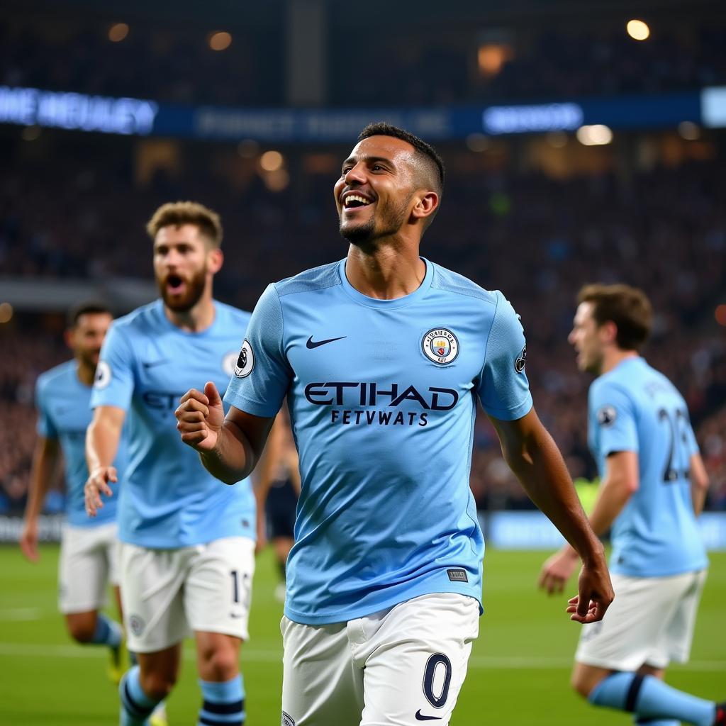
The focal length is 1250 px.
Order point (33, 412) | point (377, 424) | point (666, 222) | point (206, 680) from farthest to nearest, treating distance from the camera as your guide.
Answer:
1. point (666, 222)
2. point (33, 412)
3. point (206, 680)
4. point (377, 424)

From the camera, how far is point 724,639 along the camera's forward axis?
12.1 metres

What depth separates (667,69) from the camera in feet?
127

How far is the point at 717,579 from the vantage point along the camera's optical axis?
59.7ft

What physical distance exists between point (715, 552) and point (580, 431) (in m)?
6.56

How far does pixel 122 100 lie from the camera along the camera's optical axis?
3734 centimetres

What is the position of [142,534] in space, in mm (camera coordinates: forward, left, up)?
(6289, 1105, -859)

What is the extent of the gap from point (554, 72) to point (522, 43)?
8.66 feet

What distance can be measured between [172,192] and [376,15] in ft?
31.0

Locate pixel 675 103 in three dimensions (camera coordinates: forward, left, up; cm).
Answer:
(3691, -920, 765)

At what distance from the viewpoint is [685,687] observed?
936 cm

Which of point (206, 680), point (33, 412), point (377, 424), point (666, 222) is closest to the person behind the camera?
point (377, 424)

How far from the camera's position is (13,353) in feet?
110

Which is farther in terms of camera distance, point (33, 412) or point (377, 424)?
point (33, 412)

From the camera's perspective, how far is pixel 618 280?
34844 millimetres

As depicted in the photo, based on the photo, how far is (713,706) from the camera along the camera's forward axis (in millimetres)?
5992

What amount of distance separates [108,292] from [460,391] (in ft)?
97.6

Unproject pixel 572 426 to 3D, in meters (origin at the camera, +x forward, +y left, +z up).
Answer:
(29.62, -4.95, -1.50)

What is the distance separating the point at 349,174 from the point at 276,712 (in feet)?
17.6

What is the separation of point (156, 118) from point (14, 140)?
4970mm

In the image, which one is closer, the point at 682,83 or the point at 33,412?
the point at 33,412

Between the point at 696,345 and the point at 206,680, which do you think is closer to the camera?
the point at 206,680

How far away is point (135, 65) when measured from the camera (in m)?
41.1
